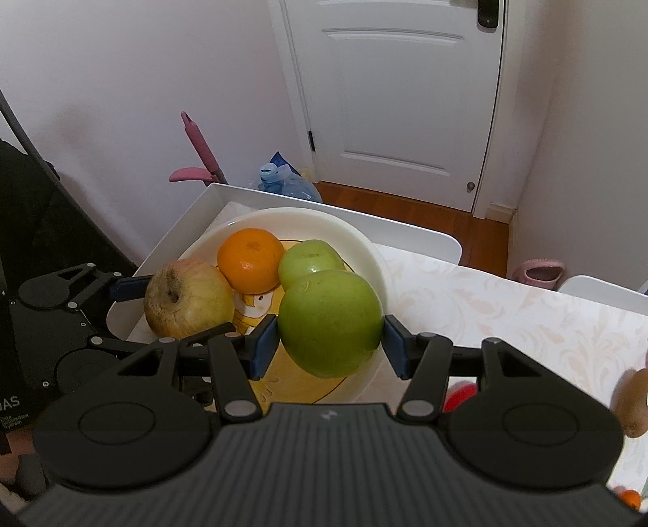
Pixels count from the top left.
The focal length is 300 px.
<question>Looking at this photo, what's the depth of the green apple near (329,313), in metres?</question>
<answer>0.119 m</answer>
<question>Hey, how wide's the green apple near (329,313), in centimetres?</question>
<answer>4.5 cm</answer>
